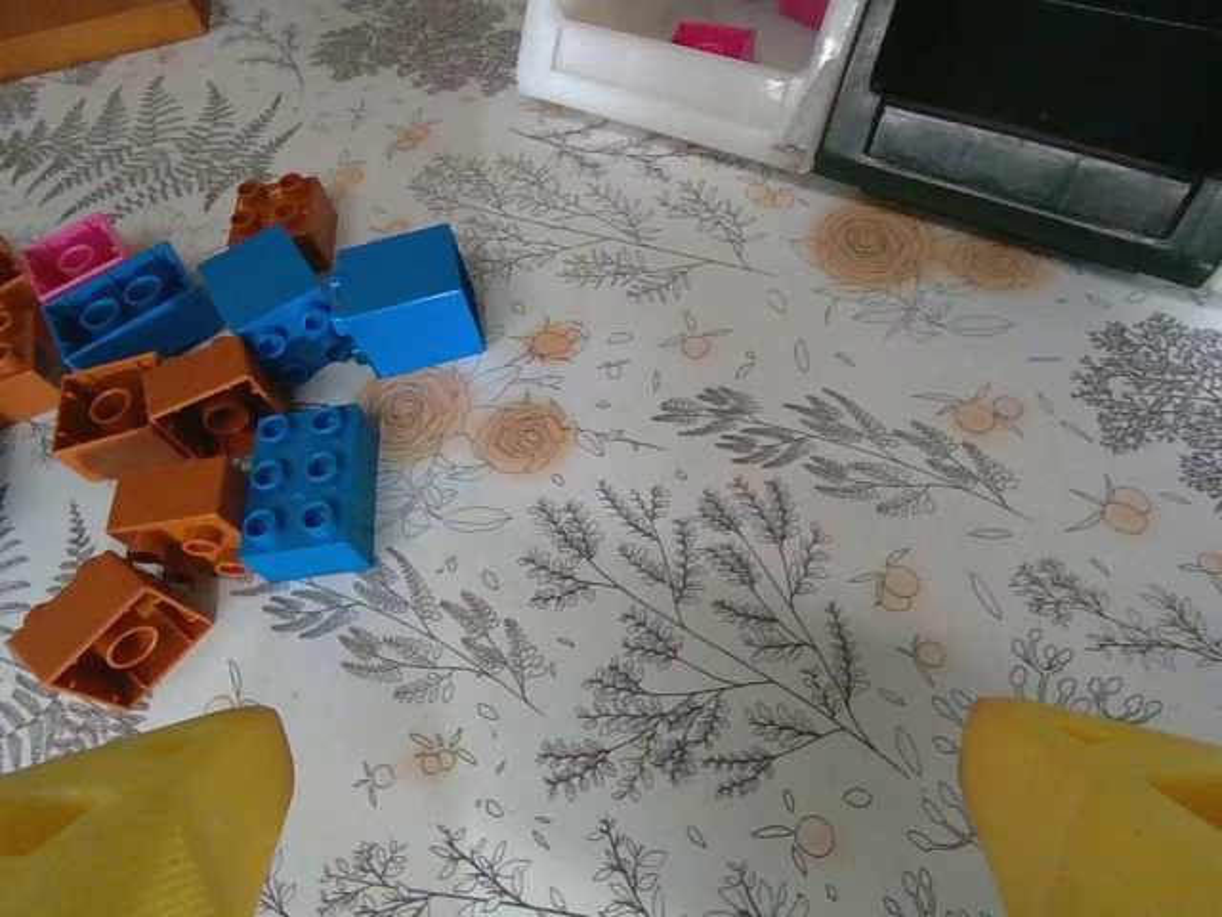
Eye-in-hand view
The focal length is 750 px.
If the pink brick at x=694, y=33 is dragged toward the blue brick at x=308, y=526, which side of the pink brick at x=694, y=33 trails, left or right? Right
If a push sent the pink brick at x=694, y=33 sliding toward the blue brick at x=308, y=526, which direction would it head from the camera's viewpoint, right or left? Left
